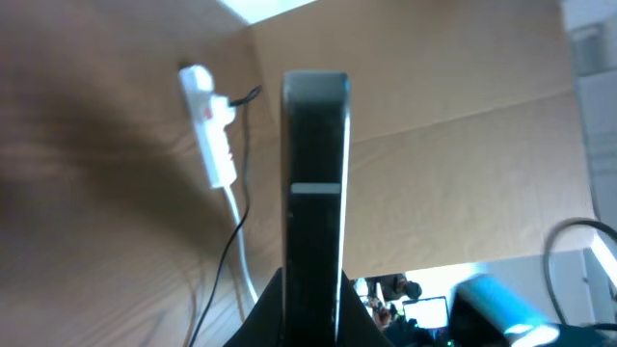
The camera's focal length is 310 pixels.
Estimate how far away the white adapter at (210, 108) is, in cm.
52.9
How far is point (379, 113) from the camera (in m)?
0.89
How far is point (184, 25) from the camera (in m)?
0.56
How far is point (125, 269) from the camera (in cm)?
33.7
